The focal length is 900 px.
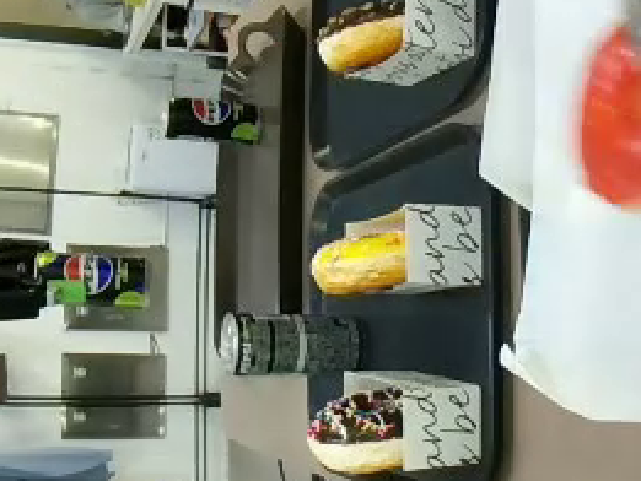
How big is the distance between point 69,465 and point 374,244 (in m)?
3.245

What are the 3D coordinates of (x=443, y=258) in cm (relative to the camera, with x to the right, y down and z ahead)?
(7.6, 1.1, 55.5)

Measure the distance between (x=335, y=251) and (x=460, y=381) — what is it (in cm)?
12.3

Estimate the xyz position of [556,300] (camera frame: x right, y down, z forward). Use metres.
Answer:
(0.118, 0.030, 0.440)

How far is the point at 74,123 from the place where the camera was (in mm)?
3691

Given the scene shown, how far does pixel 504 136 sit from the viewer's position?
467 mm

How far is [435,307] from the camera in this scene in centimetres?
59.9

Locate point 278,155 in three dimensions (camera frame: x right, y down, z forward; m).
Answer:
(-0.042, -0.083, 0.875)

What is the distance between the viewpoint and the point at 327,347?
71.7cm

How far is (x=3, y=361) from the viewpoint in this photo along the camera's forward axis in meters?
3.532

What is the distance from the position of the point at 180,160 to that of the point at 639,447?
11.178 feet

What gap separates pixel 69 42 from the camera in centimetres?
370.6

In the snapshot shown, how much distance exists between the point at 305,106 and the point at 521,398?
439mm

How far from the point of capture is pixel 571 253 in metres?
0.433

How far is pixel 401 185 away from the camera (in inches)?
25.95

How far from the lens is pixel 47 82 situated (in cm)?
367.7
